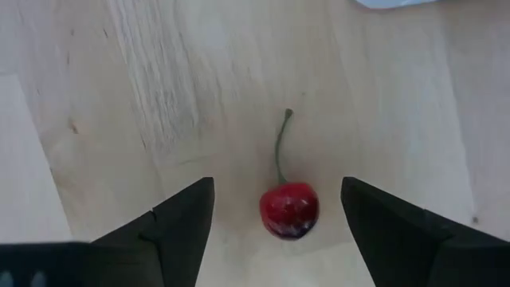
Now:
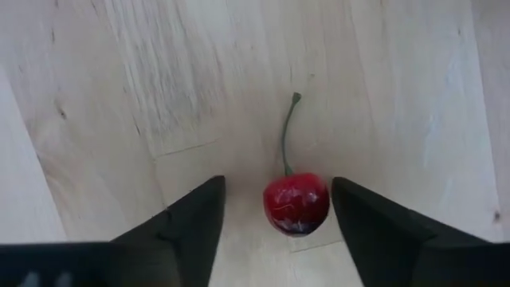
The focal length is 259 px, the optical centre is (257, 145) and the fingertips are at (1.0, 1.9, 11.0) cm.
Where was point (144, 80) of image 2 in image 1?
[150, 97]
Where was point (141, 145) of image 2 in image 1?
[146, 157]
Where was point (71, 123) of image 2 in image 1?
[81, 137]
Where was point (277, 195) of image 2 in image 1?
[273, 202]
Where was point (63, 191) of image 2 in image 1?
[71, 199]
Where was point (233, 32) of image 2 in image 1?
[231, 55]
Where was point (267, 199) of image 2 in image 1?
[263, 206]
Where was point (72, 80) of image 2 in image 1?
[85, 100]
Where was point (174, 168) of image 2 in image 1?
[176, 177]
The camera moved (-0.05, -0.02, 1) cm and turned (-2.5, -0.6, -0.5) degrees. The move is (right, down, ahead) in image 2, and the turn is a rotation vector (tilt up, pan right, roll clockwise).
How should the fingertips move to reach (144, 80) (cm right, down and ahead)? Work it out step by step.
In image 1: (150, 97)
Lens distortion: small
Corrected for the turn = (150, 97) rotated by (2.5, 0.6, 0.5) degrees = (153, 85)
Parallax in x = 153 − 144 = 9 px, too small to triangulate
Estimated depth ≈ 10.4 cm
Right of the camera = (x − centre x) × depth ÷ focal length = (144 − 257) × 10.4 ÷ 259 = -4.5 cm
Down from the camera = (y − centre y) × depth ÷ focal length = (80 − 145) × 10.4 ÷ 259 = -2.6 cm
From the fingertips = (right, down, depth) − fingertips = (-4.5, -2.6, 10.4) − (1.0, 1.9, 11.0) = (-5.5, -4.5, -0.6) cm
Between the fingers? no
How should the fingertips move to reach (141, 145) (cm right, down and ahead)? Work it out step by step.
In image 1: (146, 157)
Lens distortion: small
Corrected for the turn = (146, 157) rotated by (2.5, 0.6, 0.5) degrees = (149, 145)
Parallax in x = 149 − 141 = 8 px, too small to triangulate
Estimated depth ≈ 10.7 cm
Right of the camera = (x − centre x) × depth ÷ focal length = (141 − 257) × 10.7 ÷ 259 = -4.8 cm
Down from the camera = (y − centre y) × depth ÷ focal length = (145 − 145) × 10.7 ÷ 259 = 0.0 cm
From the fingertips = (right, down, depth) − fingertips = (-4.8, 0.0, 10.7) − (1.0, 1.9, 11.0) = (-5.8, -1.9, -0.3) cm
Between the fingers? no
